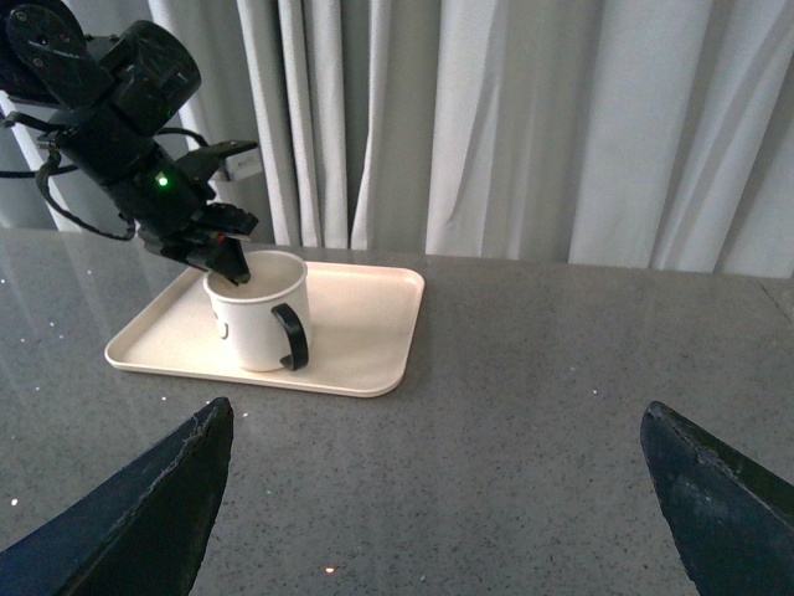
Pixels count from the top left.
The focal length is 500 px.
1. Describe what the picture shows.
A black robot arm reaches in from the left to a white mug with a black handle on a pale tray, on a dark speckled surface in front of light curtains.
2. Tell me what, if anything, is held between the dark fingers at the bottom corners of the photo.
Nothing
3. Jaw opening for the mug at pixel (254, 328)? Measure in cm.
I'd say 8.3 centimeters.
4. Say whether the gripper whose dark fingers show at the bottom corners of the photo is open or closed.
It is open.
5. How far is the mug at pixel (254, 328) from where the picture was taken? Measure in cm.
It's 43.3 centimeters away.
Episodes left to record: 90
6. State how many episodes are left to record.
90 episodes
